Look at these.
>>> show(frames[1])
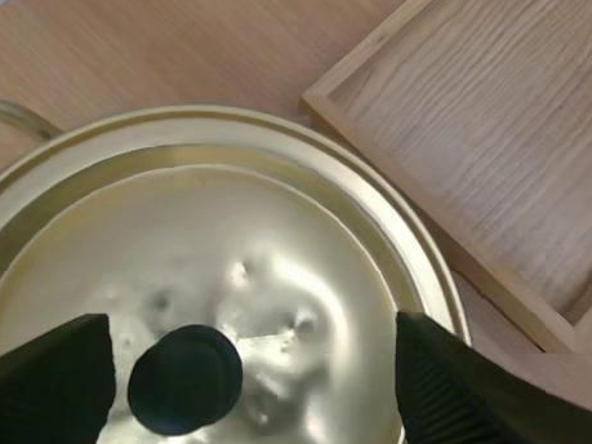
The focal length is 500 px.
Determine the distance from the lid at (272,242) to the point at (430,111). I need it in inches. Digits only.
4.8
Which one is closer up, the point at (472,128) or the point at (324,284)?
point at (324,284)
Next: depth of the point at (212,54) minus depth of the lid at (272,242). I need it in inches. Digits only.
3.5
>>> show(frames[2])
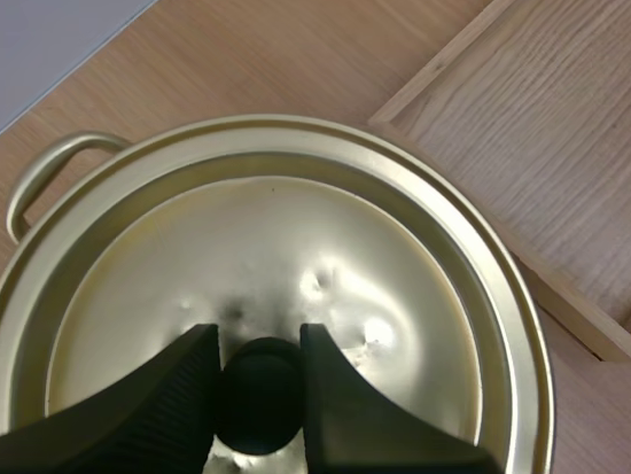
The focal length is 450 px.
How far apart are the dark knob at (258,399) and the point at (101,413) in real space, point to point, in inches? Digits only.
1.8
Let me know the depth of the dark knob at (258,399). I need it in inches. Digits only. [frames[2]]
4.4
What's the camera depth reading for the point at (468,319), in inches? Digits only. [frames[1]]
9.0
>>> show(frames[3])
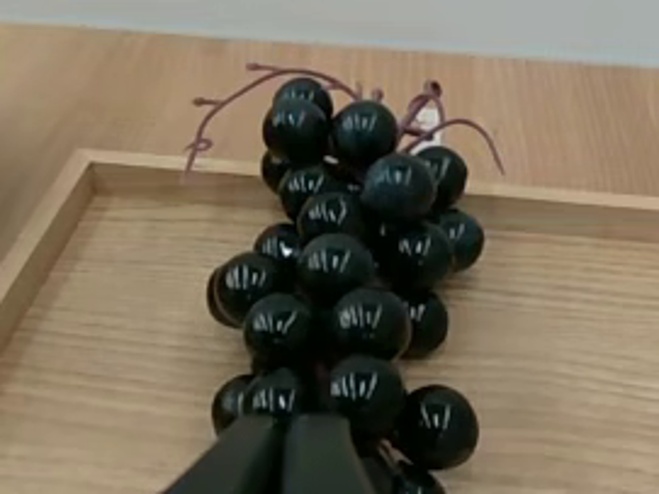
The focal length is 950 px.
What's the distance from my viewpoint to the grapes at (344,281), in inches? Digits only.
9.9
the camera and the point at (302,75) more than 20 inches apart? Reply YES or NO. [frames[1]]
NO
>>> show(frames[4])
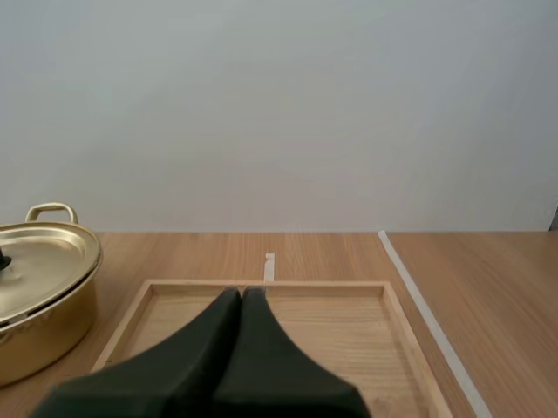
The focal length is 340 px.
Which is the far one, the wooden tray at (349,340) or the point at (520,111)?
point at (520,111)
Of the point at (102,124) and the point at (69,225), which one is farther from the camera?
point at (102,124)
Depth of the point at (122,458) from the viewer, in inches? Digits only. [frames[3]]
10.4
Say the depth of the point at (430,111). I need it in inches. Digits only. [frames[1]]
9.4
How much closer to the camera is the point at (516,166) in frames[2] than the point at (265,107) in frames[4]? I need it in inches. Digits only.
7.8
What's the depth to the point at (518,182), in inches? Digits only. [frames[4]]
18.5
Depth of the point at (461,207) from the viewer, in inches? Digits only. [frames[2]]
5.9
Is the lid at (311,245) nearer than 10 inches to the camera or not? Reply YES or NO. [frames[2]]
YES
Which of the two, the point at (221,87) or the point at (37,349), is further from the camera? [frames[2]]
point at (221,87)
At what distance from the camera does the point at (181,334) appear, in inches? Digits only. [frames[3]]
11.9
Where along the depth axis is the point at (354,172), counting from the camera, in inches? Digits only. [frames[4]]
18.2
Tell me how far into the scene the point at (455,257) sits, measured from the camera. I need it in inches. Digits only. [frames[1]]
8.8
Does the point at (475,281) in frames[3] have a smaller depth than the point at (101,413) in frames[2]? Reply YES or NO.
NO
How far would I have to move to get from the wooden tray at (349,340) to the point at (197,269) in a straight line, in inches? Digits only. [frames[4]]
8.1
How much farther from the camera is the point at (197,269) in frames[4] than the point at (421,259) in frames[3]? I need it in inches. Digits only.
5.6
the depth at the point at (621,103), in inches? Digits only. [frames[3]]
17.1
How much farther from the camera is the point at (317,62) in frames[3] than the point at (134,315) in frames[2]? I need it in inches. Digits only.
12.8
